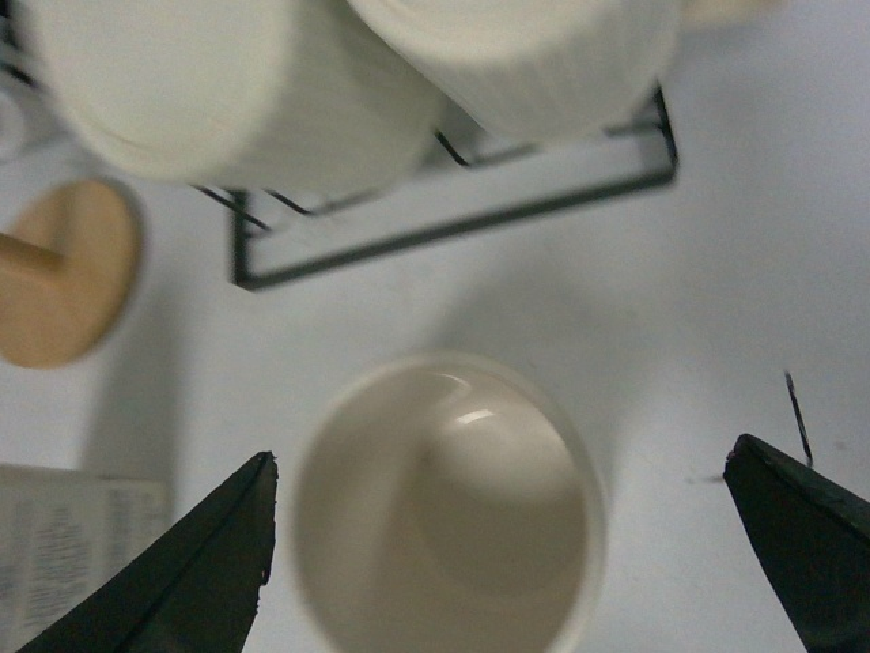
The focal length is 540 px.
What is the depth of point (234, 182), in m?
0.145
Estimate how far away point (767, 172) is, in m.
0.220
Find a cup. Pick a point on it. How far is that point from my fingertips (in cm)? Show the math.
Where the fingertips would meet: at (478, 454), depth ≈ 10.0 cm
Cup: at (450, 510), depth ≈ 23.0 cm
Ahead = object depth - fingertip depth = 23.0 - 10.0 = 13.0 cm
Right of the fingertips ≈ -0.1 cm
Down from the fingertips ≈ 5.3 cm
Distance = √(ahead² + right² + down²) = √(13.0² + (-0.1)² + 5.3²) = 14.0 cm
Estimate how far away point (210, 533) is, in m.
0.076
